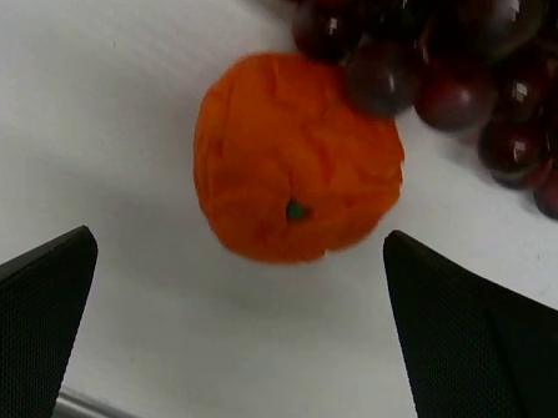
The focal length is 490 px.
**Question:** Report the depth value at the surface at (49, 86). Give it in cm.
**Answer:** I'd say 17.4 centimetres.

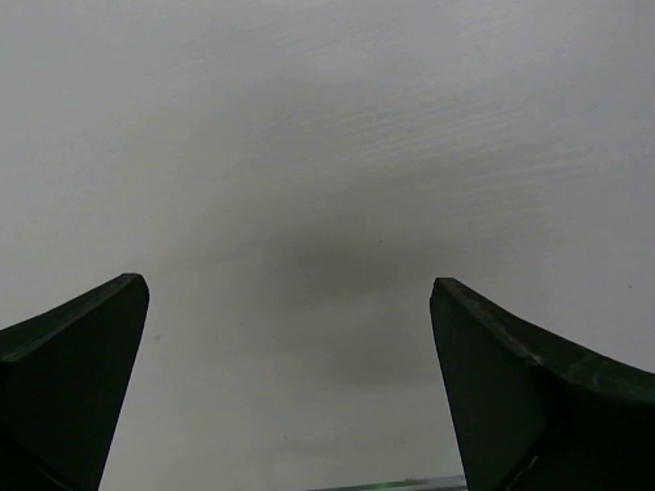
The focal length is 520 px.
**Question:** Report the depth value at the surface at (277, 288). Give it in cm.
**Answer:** I'd say 29.6 centimetres.

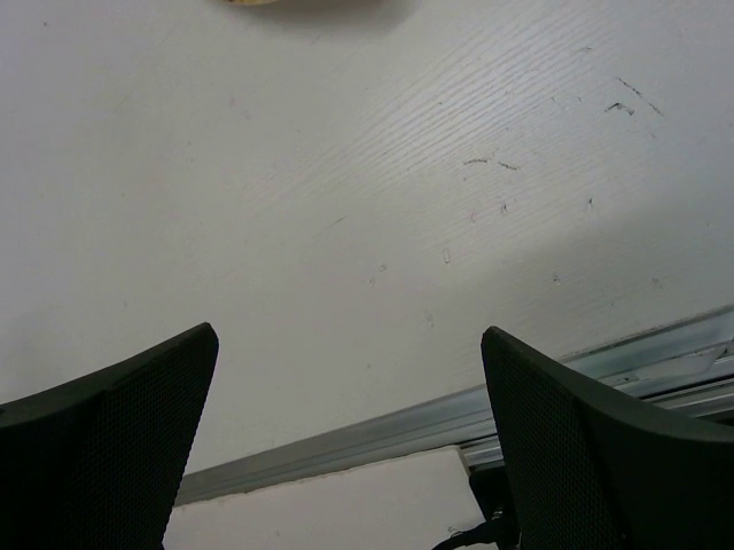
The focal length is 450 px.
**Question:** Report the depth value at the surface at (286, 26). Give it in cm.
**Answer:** I'd say 34.9 centimetres.

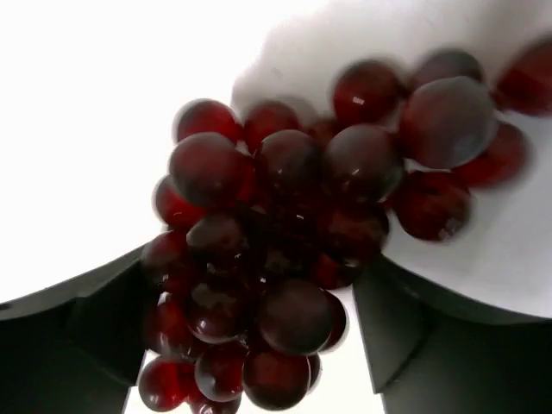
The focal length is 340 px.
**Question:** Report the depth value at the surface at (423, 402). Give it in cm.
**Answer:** I'd say 8.0 centimetres.

